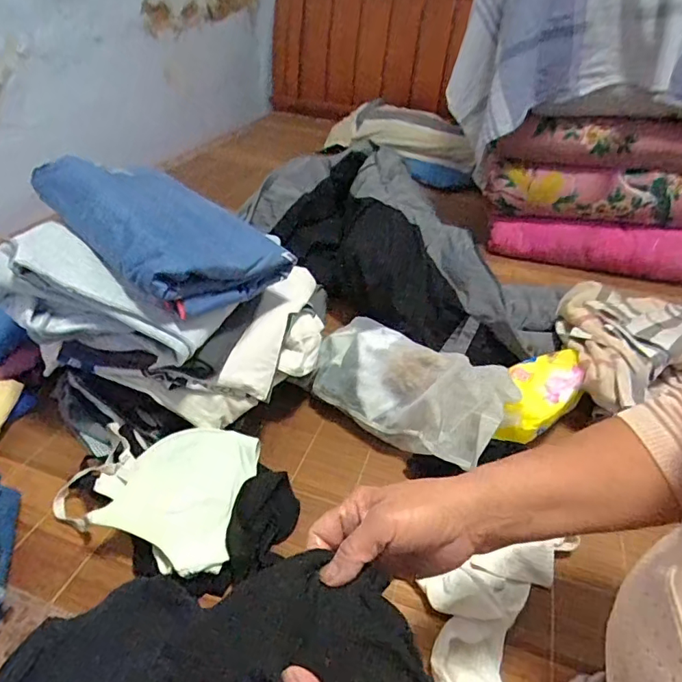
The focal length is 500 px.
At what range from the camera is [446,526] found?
323mm

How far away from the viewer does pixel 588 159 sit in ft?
3.487

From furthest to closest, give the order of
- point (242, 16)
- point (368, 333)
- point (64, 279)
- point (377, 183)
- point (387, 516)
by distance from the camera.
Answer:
point (242, 16) → point (377, 183) → point (368, 333) → point (64, 279) → point (387, 516)

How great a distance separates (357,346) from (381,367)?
0.049m

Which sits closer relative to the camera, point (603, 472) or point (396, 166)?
point (603, 472)

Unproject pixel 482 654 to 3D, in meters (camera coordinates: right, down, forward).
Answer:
(0.135, 0.300, 0.482)

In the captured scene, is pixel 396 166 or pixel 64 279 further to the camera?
pixel 396 166

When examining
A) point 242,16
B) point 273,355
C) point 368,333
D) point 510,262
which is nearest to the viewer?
point 273,355

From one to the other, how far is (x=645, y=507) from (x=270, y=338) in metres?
0.433

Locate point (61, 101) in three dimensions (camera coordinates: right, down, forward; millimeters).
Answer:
(-755, -648, 1362)

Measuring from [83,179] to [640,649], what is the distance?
0.670m

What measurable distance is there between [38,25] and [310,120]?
1.266m

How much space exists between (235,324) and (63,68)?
1160 millimetres

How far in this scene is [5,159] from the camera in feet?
4.001

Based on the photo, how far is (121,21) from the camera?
1.432m

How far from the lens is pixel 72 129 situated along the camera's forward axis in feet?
4.601

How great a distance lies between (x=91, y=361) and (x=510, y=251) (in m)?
0.961

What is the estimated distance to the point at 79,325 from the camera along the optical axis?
0.545 meters

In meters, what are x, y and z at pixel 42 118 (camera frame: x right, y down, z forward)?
(-0.783, -0.584, 1.322)

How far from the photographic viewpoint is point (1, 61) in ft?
3.878

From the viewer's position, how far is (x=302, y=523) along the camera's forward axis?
1.954ft

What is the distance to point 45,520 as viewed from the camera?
0.564 metres

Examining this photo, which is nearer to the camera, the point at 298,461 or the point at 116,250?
the point at 116,250
